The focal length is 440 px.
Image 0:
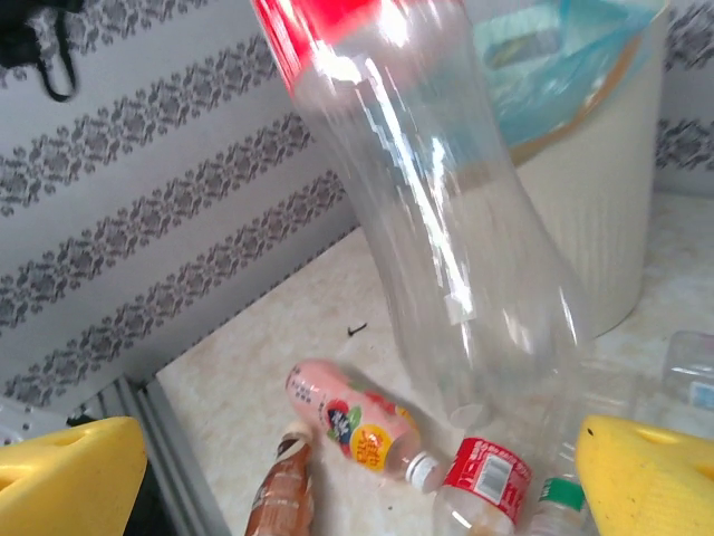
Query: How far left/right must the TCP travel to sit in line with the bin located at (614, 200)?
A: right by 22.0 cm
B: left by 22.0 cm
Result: A: right by 22.0 cm
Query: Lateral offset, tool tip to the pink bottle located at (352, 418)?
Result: left by 0.5 cm
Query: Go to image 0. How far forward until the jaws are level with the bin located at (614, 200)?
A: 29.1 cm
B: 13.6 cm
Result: A: 29.1 cm
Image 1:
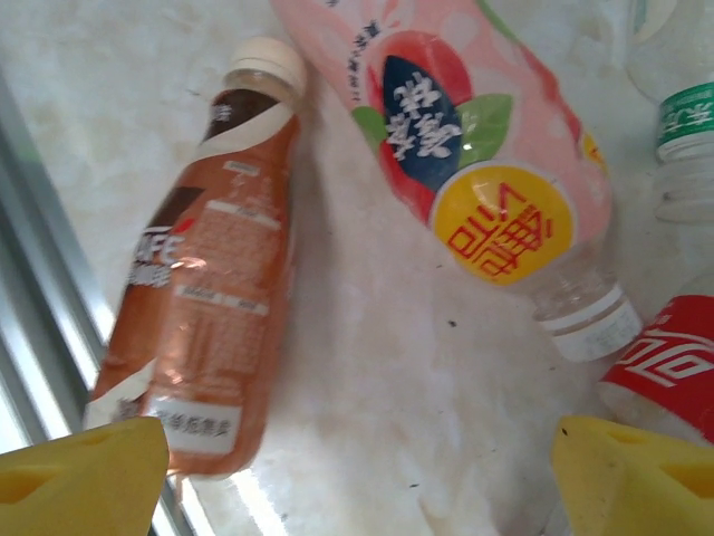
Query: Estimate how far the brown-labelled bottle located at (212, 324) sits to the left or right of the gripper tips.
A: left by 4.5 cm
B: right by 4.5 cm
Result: A: left by 4.5 cm
